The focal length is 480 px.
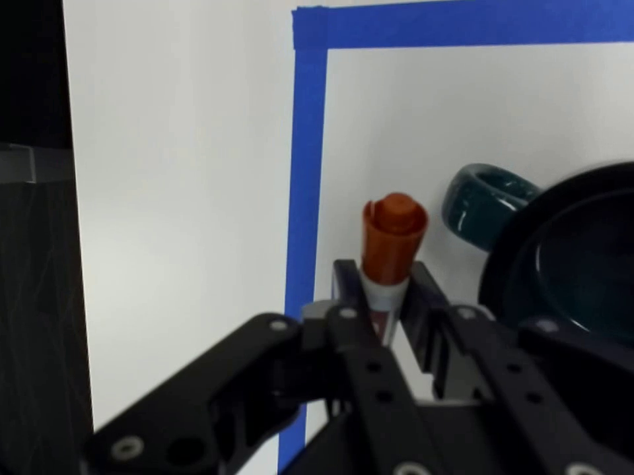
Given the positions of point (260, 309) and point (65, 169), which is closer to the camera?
point (260, 309)

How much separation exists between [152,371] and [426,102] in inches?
13.11

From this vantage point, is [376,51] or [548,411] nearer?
[548,411]

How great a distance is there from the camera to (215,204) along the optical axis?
1.191 ft

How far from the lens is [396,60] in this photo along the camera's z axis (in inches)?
11.04

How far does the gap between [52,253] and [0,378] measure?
0.741 metres

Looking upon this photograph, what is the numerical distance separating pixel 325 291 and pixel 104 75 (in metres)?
0.256

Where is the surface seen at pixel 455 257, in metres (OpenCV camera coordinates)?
(0.080, 0.012, 0.287)

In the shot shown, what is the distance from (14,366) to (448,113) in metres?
2.133

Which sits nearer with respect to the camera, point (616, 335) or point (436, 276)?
point (616, 335)

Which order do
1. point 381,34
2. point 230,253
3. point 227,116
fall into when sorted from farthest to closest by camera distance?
point 230,253 > point 227,116 > point 381,34

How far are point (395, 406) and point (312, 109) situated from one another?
251 millimetres

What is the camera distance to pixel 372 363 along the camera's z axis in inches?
3.89

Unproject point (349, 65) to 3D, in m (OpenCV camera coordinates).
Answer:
(0.019, -0.104, 0.294)

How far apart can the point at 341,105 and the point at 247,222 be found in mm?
109

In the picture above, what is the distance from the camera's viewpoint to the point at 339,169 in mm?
310

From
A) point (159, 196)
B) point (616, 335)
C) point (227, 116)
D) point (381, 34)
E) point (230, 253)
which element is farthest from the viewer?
point (159, 196)

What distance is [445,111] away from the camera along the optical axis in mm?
274

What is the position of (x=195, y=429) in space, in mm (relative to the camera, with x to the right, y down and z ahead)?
(-22, 35, 86)

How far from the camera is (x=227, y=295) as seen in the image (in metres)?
0.374

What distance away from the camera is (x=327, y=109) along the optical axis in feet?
1.003

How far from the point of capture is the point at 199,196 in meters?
0.368

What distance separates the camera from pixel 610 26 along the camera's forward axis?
23.4cm
